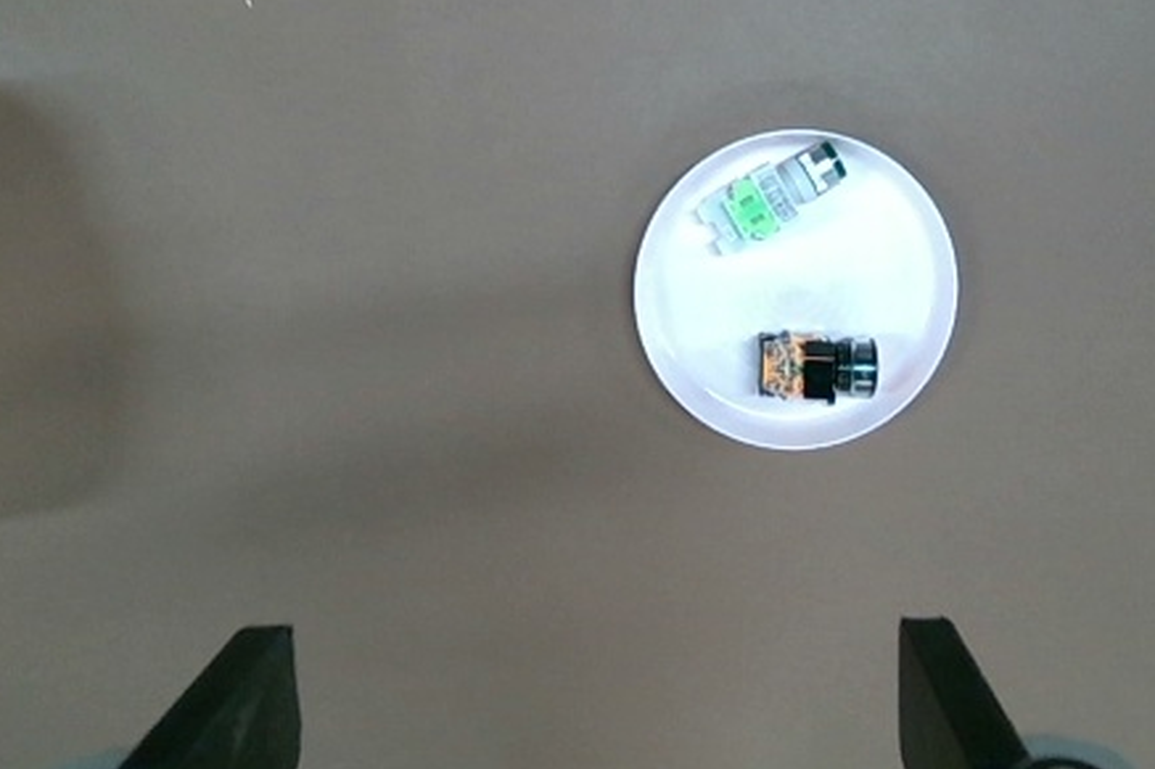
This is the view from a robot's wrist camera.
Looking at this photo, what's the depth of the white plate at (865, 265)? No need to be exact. 59cm, roughly.
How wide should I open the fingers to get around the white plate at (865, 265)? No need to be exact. Something like 18cm.
